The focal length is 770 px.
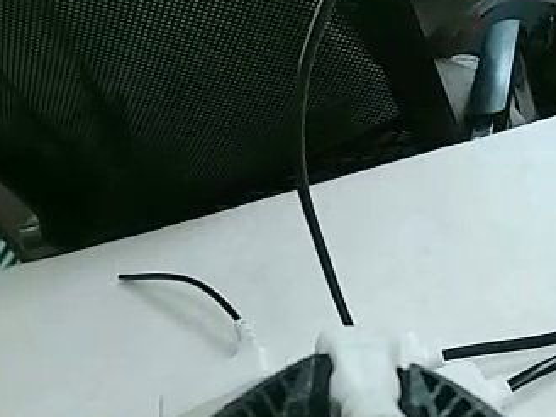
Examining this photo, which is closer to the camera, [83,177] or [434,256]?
[434,256]

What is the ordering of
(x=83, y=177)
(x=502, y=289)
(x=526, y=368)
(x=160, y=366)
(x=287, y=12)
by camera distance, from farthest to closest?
(x=83, y=177)
(x=287, y=12)
(x=160, y=366)
(x=502, y=289)
(x=526, y=368)

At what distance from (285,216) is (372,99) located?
0.190 meters

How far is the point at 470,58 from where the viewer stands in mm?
747

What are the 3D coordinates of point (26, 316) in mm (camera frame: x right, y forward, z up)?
(-150, 481, -65)

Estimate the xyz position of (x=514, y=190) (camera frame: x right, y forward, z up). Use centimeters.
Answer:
(12.1, 38.6, 1.0)

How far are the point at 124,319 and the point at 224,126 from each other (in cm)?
24.2

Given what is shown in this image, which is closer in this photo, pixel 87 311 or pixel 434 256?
pixel 434 256

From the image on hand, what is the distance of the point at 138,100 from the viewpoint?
617 mm

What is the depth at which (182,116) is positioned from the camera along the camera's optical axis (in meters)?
0.629

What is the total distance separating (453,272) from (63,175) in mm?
449

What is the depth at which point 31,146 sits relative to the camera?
2.223 ft

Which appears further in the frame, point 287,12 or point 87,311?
point 287,12

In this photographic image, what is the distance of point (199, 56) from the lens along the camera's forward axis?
1.907 ft

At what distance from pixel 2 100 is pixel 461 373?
18.09 inches

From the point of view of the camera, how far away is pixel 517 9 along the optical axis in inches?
35.82

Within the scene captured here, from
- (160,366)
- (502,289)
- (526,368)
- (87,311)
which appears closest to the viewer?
(526,368)

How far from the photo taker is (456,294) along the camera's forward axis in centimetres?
34.3

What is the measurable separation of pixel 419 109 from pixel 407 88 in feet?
0.075

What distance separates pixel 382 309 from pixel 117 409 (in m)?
0.136

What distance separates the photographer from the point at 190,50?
22.66 inches

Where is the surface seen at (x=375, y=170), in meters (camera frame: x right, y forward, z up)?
(0.057, 0.454, 0.023)

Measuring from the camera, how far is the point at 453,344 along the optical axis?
31.9 centimetres
